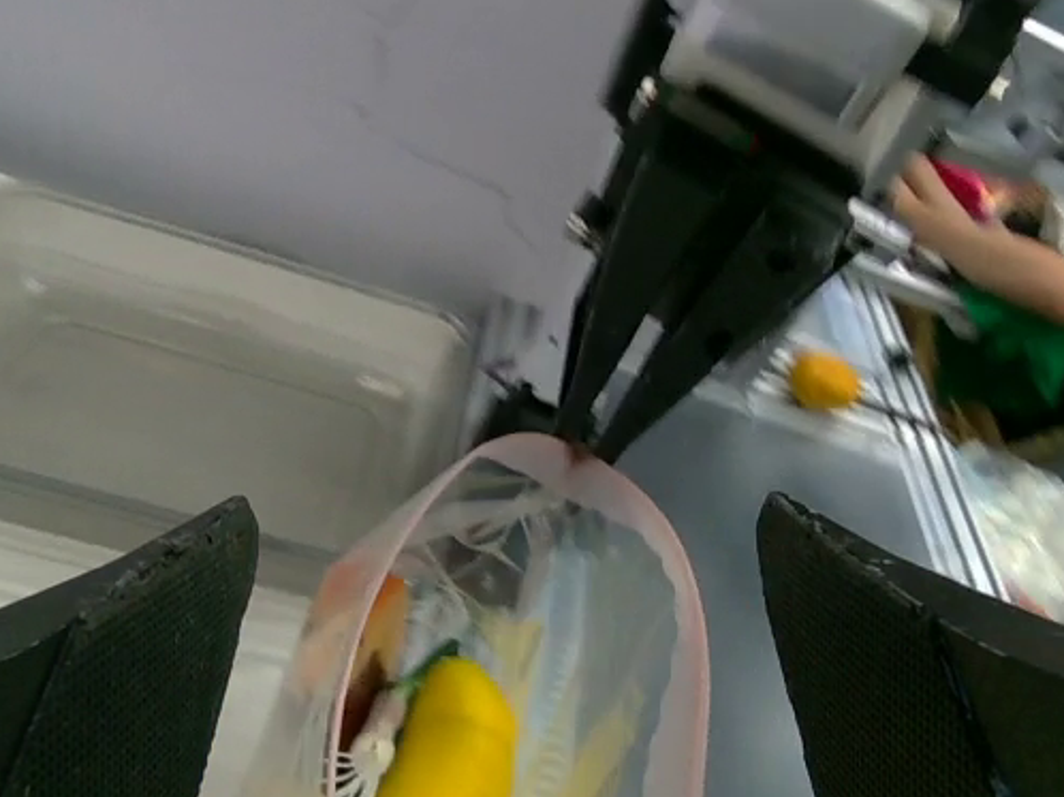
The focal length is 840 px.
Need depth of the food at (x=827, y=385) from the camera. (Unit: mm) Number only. 963
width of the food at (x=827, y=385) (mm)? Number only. 79
